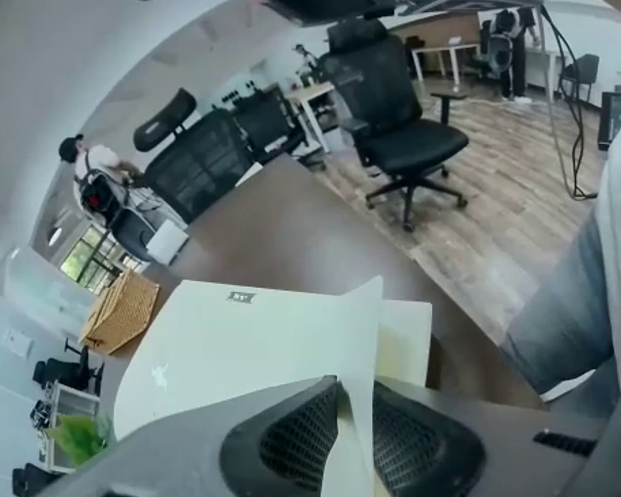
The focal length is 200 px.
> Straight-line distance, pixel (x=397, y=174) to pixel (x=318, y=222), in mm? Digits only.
807
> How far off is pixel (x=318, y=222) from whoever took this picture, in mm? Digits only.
321
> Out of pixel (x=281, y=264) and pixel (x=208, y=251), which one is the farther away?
pixel (x=208, y=251)
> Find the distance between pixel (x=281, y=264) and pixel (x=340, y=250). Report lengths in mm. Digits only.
89
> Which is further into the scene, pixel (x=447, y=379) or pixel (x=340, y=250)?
pixel (x=340, y=250)
